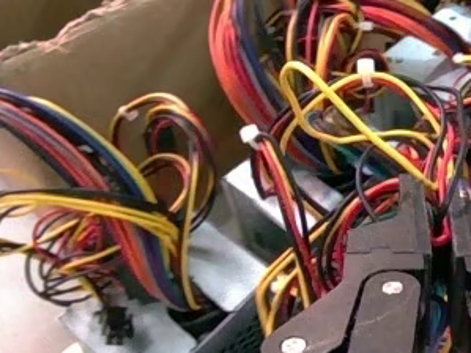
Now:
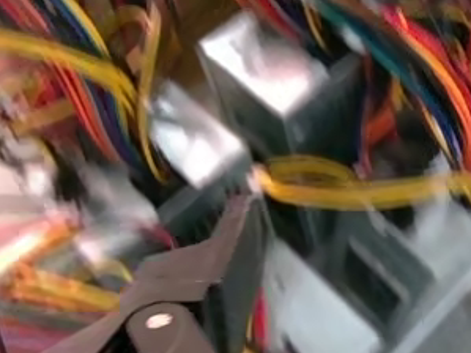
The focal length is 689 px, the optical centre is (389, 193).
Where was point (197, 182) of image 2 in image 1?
[231, 309]
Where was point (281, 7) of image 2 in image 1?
[299, 141]
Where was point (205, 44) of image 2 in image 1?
[229, 175]
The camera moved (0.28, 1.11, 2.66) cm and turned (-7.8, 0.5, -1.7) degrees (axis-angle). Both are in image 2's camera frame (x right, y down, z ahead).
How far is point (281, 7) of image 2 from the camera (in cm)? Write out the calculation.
Match in image 1: (299, 141)
Lens distortion: small
Without the rotation = (299, 141) rotated by (7.8, -0.5, 1.7) degrees = (294, 42)
Shift in y = 42 − 7 = 35 px
Pixels from centre = 42 − 193 = -151 px
Depth = (focal length × move down − pixels from centre × move ahead) / shift = (689 × 1.11 − (-151) × 2.66) / 35 = (764.79 − (-401.66)) / 35 = 1166.45 / 35 = 33.3 cm
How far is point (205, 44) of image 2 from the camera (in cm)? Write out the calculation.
Match in image 1: (229, 175)
Lens distortion: small
Without the rotation = (229, 175) rotated by (7.8, -0.5, 1.7) degrees = (222, 75)
Shift in y = 75 − 44 = 31 px
Pixels from centre = 75 − 193 = -118 px
Depth = (focal length × move down − pixels from centre × move ahead) / shift = (689 × 1.11 − (-118) × 2.66) / 31 = (764.79 − (-313.88)) / 31 = 1078.67 / 31 = 34.8 cm
